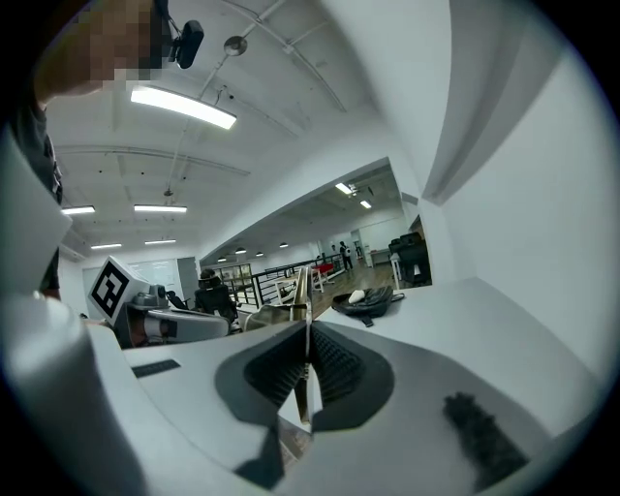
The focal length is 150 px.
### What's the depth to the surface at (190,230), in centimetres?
Seen from the camera, the surface at (190,230) lies at a depth of 492.0 cm.

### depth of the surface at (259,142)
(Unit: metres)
From where the picture was taken, the surface at (259,142) is about 2.386 m away.

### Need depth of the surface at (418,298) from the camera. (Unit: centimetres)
The surface at (418,298) is at a depth of 70.9 cm.

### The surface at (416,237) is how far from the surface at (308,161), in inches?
As the crow flies, the surface at (308,161) to the surface at (416,237) is 83.7 in.

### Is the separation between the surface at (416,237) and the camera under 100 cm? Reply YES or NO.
NO

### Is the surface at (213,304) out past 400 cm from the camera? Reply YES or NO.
NO

